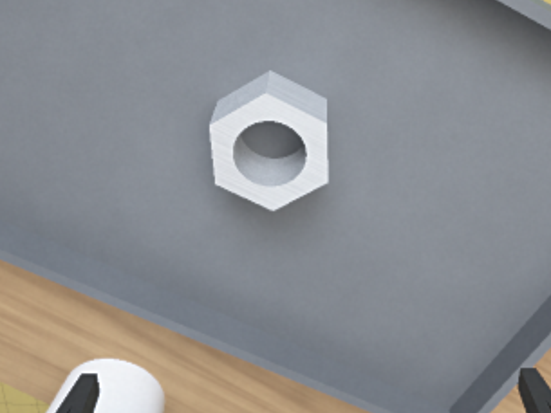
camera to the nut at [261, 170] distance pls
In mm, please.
252 mm

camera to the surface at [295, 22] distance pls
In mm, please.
233 mm

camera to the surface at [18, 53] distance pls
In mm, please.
246 mm

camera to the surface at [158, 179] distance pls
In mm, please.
269 mm

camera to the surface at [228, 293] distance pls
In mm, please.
296 mm

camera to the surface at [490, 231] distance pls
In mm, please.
272 mm

